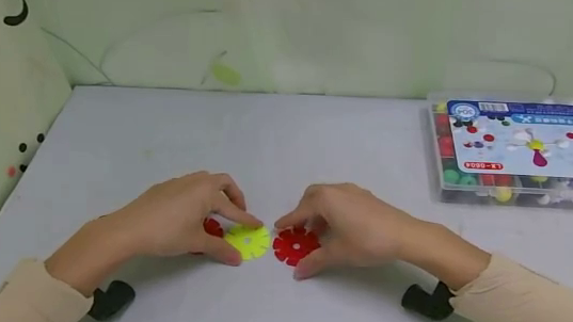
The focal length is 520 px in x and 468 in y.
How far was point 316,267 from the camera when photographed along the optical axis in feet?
1.63

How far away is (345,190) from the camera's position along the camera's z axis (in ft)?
1.59

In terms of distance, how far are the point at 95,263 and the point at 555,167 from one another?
474 mm

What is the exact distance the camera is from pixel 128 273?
1.659 ft

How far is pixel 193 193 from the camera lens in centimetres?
49.2

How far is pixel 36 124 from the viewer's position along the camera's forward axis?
651mm

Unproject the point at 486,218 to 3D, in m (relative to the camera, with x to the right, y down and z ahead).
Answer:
(0.218, 0.069, 0.563)

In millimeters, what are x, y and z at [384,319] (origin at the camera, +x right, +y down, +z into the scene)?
(90, 160, 478)

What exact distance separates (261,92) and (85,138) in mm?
233

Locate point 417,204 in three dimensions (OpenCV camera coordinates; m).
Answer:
(0.149, 0.054, 0.586)

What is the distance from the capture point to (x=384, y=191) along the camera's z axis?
598mm

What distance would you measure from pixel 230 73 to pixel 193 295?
330 millimetres

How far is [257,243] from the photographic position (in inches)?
21.63

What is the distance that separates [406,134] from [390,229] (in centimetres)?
22.3

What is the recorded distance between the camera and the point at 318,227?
555 millimetres

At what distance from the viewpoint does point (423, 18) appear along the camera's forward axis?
58.4 cm

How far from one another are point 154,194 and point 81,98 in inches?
11.08
